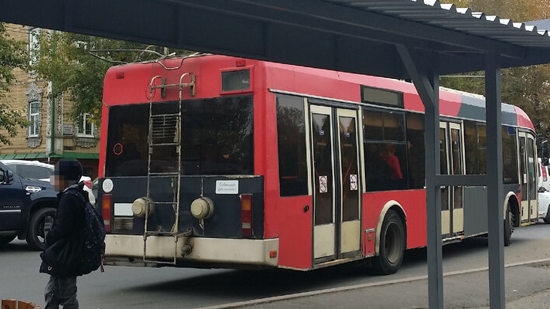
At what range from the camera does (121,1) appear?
6.41 metres

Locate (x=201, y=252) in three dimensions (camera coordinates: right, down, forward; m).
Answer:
(-0.95, 1.26, 10.12)

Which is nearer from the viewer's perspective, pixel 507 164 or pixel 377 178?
pixel 377 178

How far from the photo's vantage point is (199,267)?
1023cm

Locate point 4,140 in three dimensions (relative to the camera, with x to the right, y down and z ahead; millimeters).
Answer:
(-9134, -482, 26096)

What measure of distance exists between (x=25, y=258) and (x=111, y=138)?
4.80 metres

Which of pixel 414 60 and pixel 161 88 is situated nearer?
pixel 414 60

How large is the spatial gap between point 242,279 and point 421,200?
11.6ft

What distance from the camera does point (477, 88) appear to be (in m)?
37.6

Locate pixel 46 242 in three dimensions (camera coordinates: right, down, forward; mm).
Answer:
(-2049, 793, 6951)

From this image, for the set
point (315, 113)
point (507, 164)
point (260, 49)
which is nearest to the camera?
point (260, 49)

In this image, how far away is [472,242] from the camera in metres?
18.7

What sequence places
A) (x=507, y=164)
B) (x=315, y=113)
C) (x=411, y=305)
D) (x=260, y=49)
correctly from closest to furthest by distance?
(x=260, y=49), (x=411, y=305), (x=315, y=113), (x=507, y=164)

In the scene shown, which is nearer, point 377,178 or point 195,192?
point 195,192

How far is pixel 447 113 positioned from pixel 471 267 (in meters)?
2.87

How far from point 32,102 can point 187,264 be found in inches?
1225

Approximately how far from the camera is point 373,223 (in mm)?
12382

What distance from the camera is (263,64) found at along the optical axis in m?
10.2

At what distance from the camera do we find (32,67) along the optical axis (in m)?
26.1

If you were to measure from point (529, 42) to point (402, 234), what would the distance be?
551cm

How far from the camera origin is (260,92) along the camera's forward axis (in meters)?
10.1

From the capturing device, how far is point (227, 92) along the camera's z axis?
33.7ft

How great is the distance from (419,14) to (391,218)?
626 centimetres
